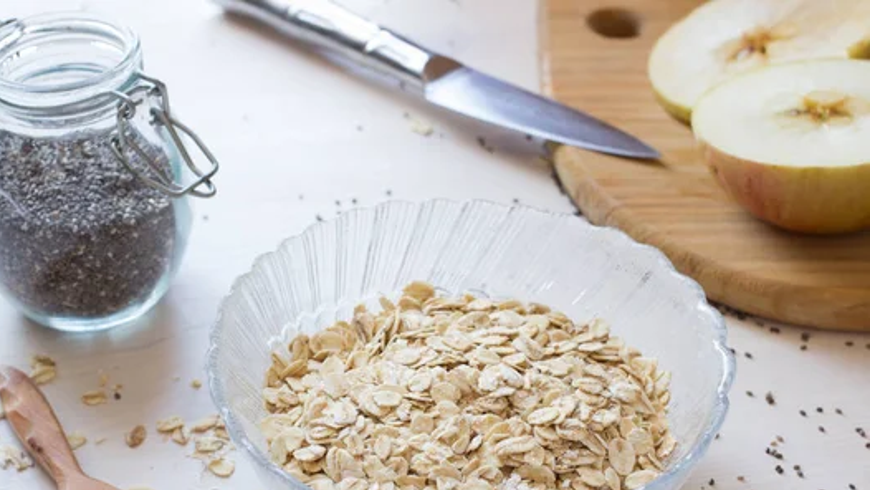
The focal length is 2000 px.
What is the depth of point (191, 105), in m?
0.828
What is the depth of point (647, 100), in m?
0.813
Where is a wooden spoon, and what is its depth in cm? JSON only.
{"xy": [78, 484], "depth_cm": 63.9}
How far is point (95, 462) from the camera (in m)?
0.660
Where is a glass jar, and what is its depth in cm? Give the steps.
Location: (75, 172)
Endpoints: (48, 17), (101, 328)
Apparent size = √((101 − 48)² + (328 − 17)²) = 315 px
True size ≈ 10.6 cm
Depth = focal length × true size / apparent size = 2000 × 10.6 / 315 = 67.3 cm
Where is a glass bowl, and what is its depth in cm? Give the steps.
Location: (480, 270)
Endpoints: (212, 345), (728, 384)
Apparent size = √((728 − 212)² + (384 − 345)²) = 517 px
True size ≈ 17.5 cm
Depth = focal length × true size / apparent size = 2000 × 17.5 / 517 = 67.7 cm
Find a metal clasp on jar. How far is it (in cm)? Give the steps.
Location: (172, 131)
Endpoints: (126, 91), (199, 196)
Apparent size = √((199 − 126)² + (196 − 91)²) = 128 px
True size ≈ 4.2 cm
Depth = focal length × true size / apparent size = 2000 × 4.2 / 128 = 65.6 cm
